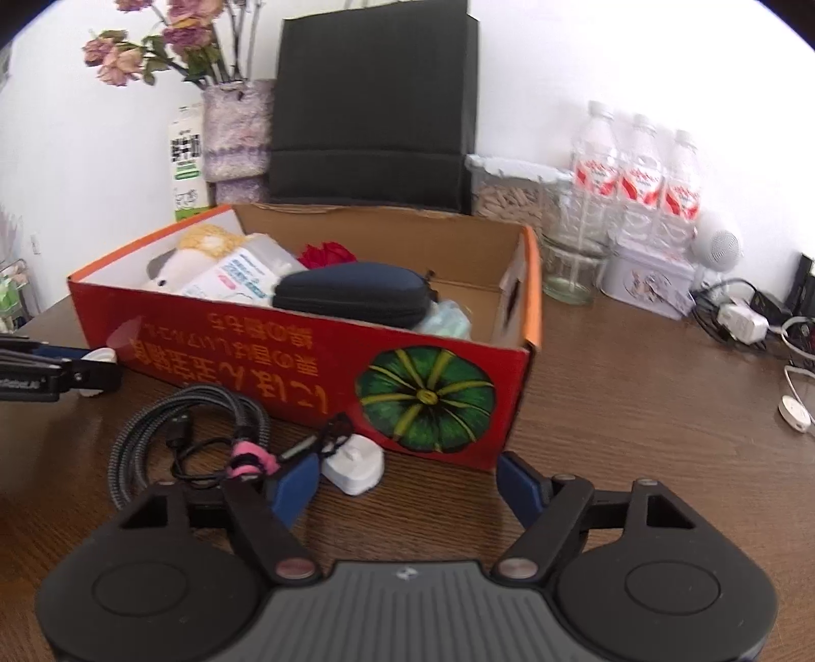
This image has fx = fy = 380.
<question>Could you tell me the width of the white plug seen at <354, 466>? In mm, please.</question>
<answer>around 27 millimetres</answer>
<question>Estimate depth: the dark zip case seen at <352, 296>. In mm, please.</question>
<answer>around 154 millimetres</answer>
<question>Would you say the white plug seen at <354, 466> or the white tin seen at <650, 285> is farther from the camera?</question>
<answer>the white tin</answer>
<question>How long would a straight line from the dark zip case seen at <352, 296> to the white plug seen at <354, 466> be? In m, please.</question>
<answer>around 0.07 metres</answer>
